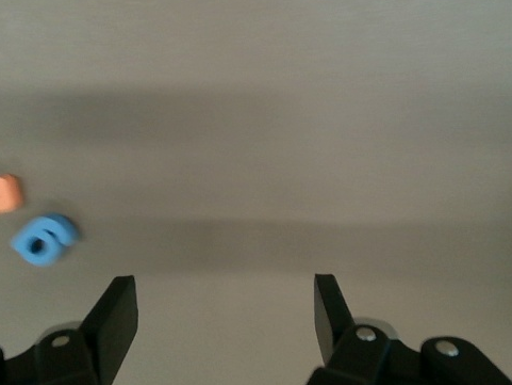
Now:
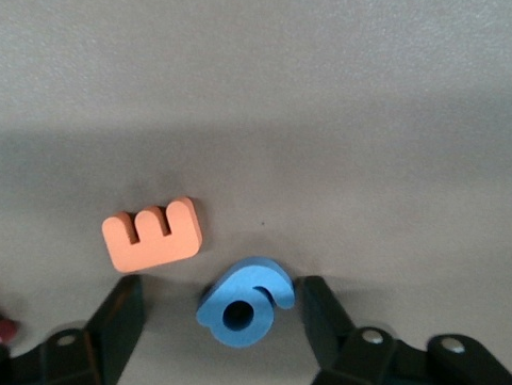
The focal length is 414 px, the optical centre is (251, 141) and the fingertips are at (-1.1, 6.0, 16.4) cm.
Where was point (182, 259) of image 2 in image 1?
[8, 211]
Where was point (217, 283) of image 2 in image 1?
[24, 226]
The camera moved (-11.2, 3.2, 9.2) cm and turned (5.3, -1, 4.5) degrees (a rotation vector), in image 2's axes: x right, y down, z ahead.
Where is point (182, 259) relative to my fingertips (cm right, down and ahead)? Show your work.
Match in image 1: (8, 211)
Lens distortion: small
Without the rotation = (8, 211) rotated by (-5.3, 1, -4.5) degrees = (20, 269)
Shift in x = 20 − 182 = -162 px
Pixels from centre = 20 − 251 = -231 px
Depth = (focal length × move right − pixels from centre × move ahead) / shift = (414 × (-11.2) − (-231) × 9.2) / (-162) = (-4636.8 − (-2125.2)) / (-162) = -2511.6 / (-162) = 15.5 cm
Right of the camera = (x − centre x) × depth / focal length = (182 − 251) × 15.5 / 414 = -2.6 cm
Down from the camera = (y − centre y) × depth / focal length = (259 − 141) × 15.5 / 414 = 4.4 cm
From the fingertips = (right, down, depth) − fingertips = (-2.6, 4.4, 15.5) − (-1.1, 6.0, 16.4) = (-1.5, -1.6, -0.9) cm
Would closing now pinch that exact spot? maybe
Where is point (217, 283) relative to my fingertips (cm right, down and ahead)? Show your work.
Match in image 1: (24, 226)
Lens distortion: small
Without the rotation = (24, 226) rotated by (-5.3, 1, -4.5) degrees = (37, 284)
Shift in x = 37 − 217 = -180 px
Pixels from centre = 37 − 251 = -214 px
Depth = (focal length × move right − pixels from centre × move ahead) / shift = (414 × (-11.2) − (-214) × 9.2) / (-180) = (-4636.8 − (-1968.8)) / (-180) = -2668 / (-180) = 14.8 cm
Right of the camera = (x − centre x) × depth / focal length = (217 − 251) × 14.8 / 414 = -1.2 cm
Down from the camera = (y − centre y) × depth / focal length = (283 − 141) × 14.8 / 414 = 5.1 cm
From the fingertips = (right, down, depth) − fingertips = (-1.2, 5.1, 14.8) − (-1.1, 6.0, 16.4) = (-0.1, -0.9, -1.6) cm
Would closing now pinch that exact spot? maybe
